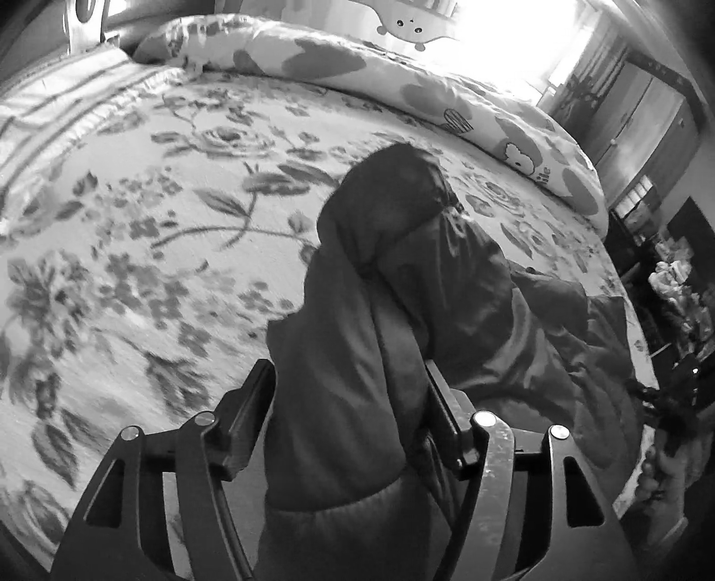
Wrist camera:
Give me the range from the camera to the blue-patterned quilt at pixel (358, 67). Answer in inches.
~22.2 inches

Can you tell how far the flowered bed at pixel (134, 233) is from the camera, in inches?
~8.9 inches

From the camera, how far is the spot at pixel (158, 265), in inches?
~8.6 inches

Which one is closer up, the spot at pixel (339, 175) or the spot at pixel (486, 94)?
The spot at pixel (339, 175)

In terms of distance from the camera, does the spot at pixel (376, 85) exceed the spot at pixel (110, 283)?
Yes

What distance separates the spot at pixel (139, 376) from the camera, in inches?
~6.3 inches

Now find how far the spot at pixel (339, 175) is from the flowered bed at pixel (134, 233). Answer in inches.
~11.2 inches

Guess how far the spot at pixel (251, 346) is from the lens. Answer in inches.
~8.2 inches

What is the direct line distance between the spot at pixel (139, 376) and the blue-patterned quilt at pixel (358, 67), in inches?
~31.9 inches

